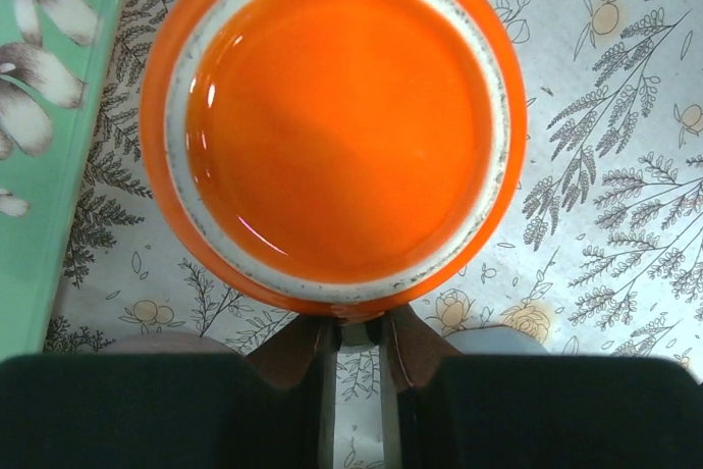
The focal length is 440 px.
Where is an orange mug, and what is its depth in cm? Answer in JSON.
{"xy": [332, 109], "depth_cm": 8.6}
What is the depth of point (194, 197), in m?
0.086
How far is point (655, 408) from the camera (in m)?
0.032
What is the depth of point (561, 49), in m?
0.172
